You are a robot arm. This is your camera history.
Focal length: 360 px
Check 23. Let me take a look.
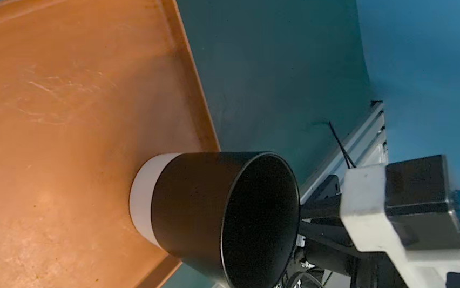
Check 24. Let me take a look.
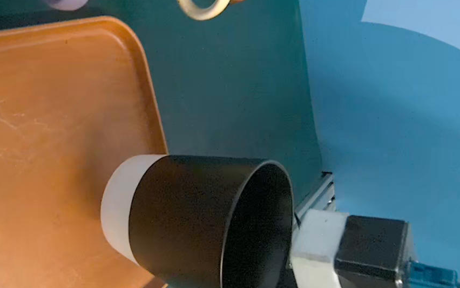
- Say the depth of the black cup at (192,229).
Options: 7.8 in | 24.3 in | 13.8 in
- 7.8 in
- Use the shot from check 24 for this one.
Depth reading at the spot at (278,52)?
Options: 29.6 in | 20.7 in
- 20.7 in
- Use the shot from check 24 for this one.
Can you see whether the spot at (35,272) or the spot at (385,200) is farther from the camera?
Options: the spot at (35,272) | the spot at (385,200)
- the spot at (385,200)
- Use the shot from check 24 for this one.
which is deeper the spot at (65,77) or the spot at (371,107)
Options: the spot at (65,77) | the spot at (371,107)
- the spot at (371,107)
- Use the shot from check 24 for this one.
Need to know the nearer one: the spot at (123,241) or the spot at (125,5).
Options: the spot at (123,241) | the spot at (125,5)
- the spot at (123,241)
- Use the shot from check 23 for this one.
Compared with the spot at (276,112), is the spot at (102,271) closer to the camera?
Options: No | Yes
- Yes
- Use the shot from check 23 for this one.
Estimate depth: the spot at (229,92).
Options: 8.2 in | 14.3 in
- 14.3 in
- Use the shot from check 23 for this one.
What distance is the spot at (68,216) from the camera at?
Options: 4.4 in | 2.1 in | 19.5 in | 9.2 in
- 9.2 in
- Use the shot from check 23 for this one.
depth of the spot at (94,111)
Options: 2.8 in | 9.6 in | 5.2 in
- 9.6 in
